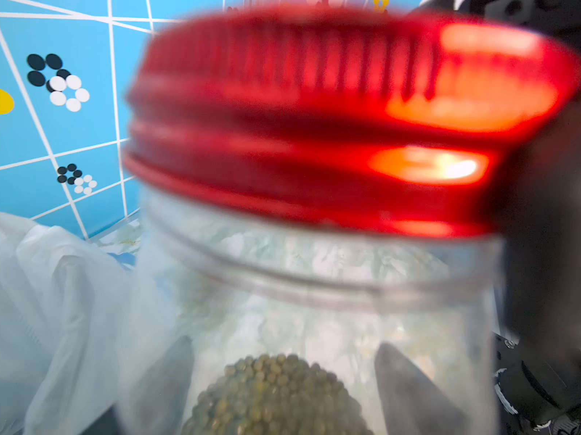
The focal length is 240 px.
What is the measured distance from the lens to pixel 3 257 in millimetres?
161

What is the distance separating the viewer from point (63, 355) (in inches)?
4.39

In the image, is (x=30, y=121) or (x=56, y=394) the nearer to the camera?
(x=56, y=394)

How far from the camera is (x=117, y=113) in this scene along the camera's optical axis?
0.465 m

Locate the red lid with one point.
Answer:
(316, 113)

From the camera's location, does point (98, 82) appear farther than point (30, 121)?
Yes

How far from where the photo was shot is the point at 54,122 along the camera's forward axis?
38.3 cm

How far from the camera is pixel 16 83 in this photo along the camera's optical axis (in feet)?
1.074

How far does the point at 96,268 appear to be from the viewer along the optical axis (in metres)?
0.159

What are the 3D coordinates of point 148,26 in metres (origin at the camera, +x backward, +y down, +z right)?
(-0.447, -0.352, -0.279)

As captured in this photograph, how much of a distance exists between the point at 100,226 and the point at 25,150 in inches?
7.86

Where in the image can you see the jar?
(316,293)

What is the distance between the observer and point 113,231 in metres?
0.505

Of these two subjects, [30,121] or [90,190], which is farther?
[90,190]

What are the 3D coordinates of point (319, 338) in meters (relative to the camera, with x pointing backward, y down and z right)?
(-0.174, 0.078, 0.020)

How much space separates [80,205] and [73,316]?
0.475 m

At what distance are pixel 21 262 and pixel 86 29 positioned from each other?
415mm

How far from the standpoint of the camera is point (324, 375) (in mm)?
79

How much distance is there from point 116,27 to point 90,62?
0.252 ft
